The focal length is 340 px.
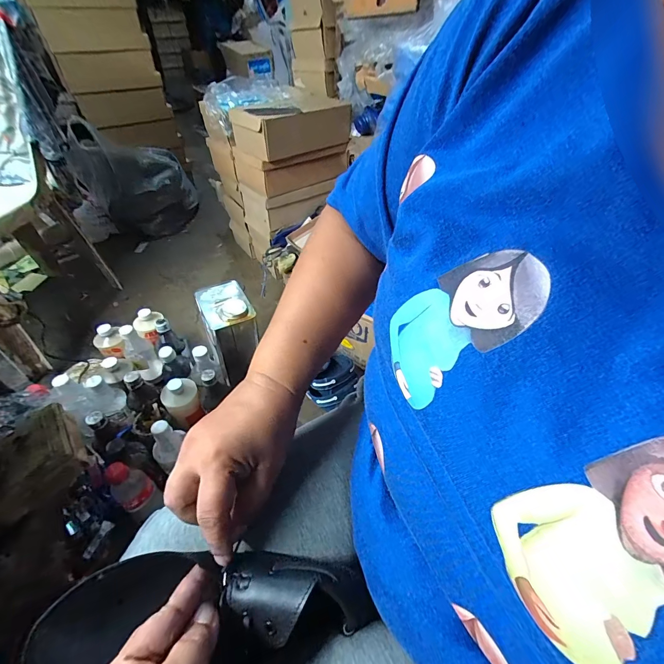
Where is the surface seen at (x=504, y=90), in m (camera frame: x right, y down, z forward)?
(0.081, -0.113, 0.160)

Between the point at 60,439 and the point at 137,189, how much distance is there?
4.170 feet

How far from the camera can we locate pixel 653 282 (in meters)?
0.124

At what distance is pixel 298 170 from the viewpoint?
100.9 centimetres

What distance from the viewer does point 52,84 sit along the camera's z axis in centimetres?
84.6

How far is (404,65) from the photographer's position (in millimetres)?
641

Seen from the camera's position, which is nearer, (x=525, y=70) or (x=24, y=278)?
(x=525, y=70)

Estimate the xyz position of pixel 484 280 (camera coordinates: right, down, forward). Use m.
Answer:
(0.070, -0.024, 0.156)

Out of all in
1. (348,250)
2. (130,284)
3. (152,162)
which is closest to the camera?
(348,250)

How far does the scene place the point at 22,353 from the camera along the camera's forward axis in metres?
0.844

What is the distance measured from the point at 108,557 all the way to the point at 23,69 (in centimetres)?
99.1

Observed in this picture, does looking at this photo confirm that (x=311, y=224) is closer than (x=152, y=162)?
Yes

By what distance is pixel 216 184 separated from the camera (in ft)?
4.341

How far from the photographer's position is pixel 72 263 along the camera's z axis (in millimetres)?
1208

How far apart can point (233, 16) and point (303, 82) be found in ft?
4.666

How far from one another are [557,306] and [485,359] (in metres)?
0.035

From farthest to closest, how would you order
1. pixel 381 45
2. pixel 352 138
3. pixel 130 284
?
pixel 130 284
pixel 352 138
pixel 381 45

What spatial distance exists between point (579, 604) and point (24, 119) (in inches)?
43.52

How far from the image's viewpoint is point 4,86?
0.766m

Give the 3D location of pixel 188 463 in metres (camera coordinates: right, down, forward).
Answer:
(-0.101, 0.093, 0.241)

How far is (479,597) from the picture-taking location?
0.160 m

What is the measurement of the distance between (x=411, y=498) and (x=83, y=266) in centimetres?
142.1

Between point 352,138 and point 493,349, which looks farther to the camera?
point 352,138
